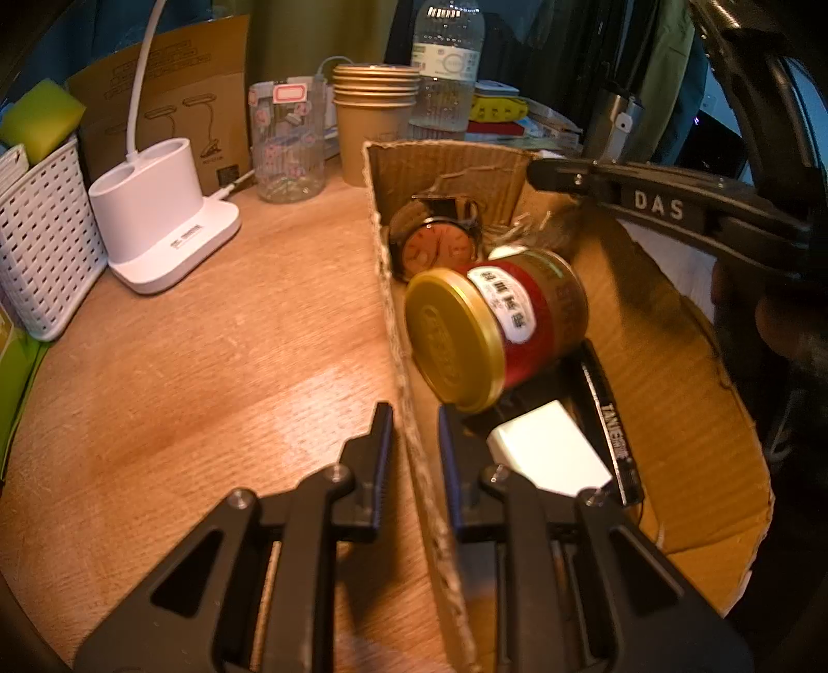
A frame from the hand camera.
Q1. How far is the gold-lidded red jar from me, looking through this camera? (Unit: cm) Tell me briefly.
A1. Somewhere near 9.8 cm.

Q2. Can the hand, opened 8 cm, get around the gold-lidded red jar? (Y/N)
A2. Y

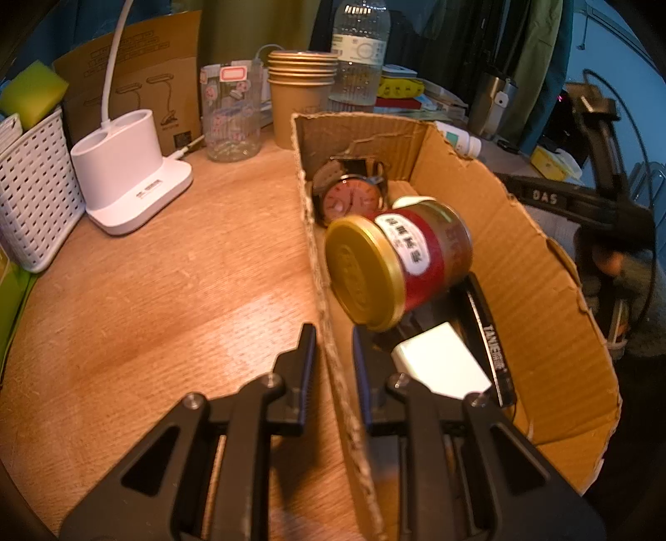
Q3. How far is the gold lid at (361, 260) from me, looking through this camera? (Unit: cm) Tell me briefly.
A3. Somewhere near 10.9 cm.

